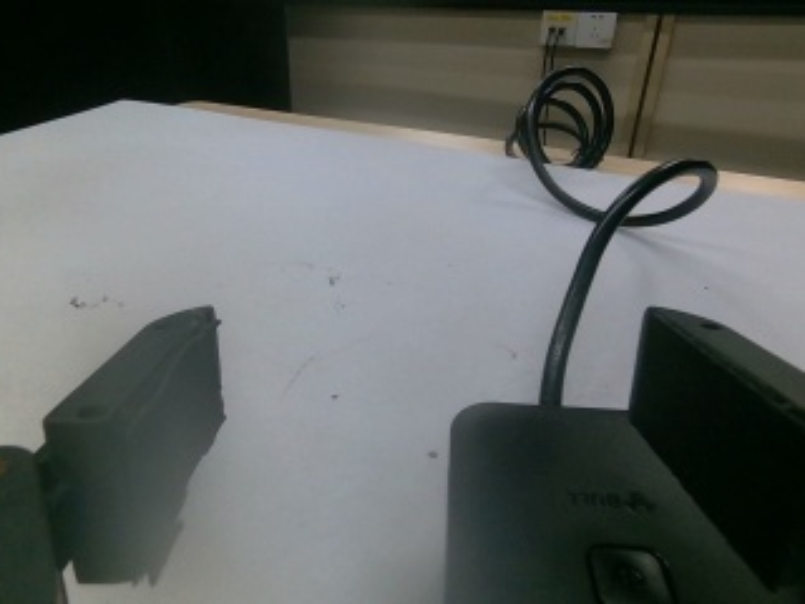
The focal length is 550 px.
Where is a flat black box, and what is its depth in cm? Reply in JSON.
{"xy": [584, 517], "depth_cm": 9.7}
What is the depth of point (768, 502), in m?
0.069
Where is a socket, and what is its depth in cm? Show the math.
Position in the image: (579, 28)
Edges: (542, 28), (615, 32)
Apparent size = √((615 − 542)² + (32 − 28)²) = 73 px
Actual size ≈ 17.1 cm
Depth = focal length × actual size / apparent size = 550 × 17.1 / 73 = 128.8 cm
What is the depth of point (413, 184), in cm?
38.2
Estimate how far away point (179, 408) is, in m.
0.081
